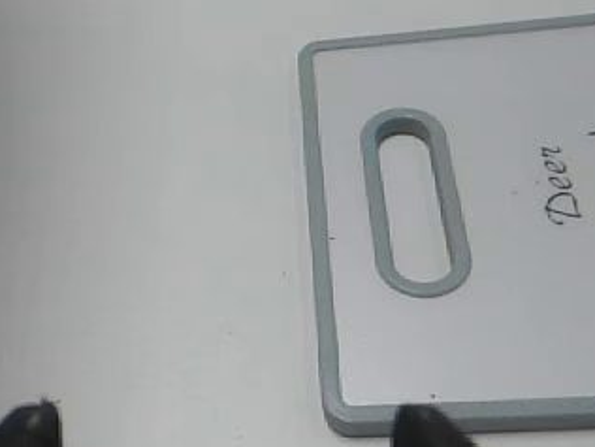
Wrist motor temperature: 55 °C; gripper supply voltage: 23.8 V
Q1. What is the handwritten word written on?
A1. It is written on the white board with the grey edging.

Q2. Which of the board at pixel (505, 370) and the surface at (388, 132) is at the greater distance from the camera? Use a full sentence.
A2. Between the board at pixel (505, 370) and the surface at (388, 132), the object deeper in the scene is the surface at (388, 132).

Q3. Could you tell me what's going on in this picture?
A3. A flat white board with a grey rim and a rounded slot for a handle lies on a pale, mostly bare surface, running out of view on the right. There is dark handwriting on the board, and blurry dark gripper tips show along the bottom edge.

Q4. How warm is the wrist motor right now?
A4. The wrist motor is at 55 °C.

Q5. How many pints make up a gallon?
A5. Eight pints

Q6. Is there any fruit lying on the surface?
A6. No, there is no fruit in view.

